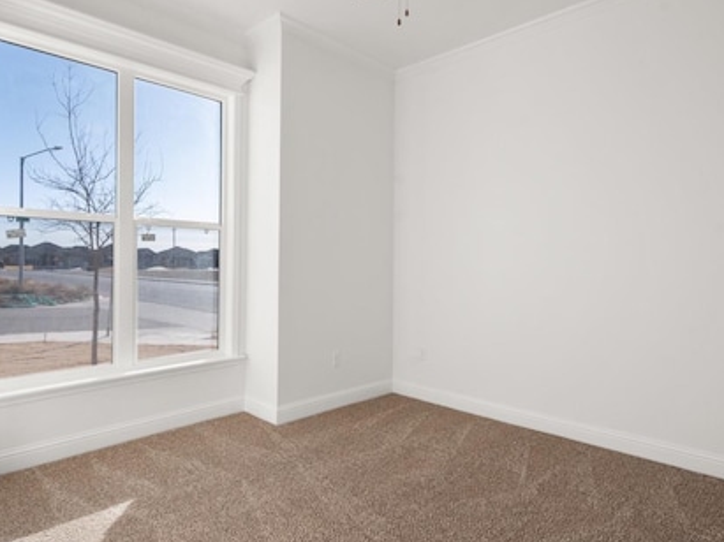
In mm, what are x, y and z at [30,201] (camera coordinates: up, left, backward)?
(395, 1884, -2831)

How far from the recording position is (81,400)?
2978mm

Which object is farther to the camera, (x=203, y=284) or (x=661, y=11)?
(x=203, y=284)

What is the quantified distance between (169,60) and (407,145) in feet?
6.56

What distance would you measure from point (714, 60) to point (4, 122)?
12.8ft

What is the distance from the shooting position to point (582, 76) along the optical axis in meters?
3.42

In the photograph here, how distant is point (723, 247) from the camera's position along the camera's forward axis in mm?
2899

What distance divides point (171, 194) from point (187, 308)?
807mm

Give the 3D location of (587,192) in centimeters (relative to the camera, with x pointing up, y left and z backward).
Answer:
(51, -145, -341)

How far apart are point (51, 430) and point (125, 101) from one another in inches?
80.3

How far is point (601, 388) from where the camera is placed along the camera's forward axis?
336 cm

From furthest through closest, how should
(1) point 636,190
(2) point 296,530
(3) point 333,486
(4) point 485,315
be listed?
(4) point 485,315 > (1) point 636,190 > (3) point 333,486 > (2) point 296,530

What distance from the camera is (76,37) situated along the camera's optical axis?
9.58 ft

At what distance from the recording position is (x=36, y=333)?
9.45 ft

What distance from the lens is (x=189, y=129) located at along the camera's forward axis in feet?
11.7

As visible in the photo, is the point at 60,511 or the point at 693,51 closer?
the point at 60,511

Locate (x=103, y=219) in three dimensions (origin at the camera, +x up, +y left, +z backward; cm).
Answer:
(32, 161, -311)

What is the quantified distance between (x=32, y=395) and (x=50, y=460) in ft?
1.30

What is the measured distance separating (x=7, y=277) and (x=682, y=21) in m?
4.04

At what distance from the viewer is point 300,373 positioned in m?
3.74

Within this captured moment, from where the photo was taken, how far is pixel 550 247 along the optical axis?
358 centimetres

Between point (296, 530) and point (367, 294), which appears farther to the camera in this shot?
point (367, 294)

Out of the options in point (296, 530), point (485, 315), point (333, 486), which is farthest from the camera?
point (485, 315)
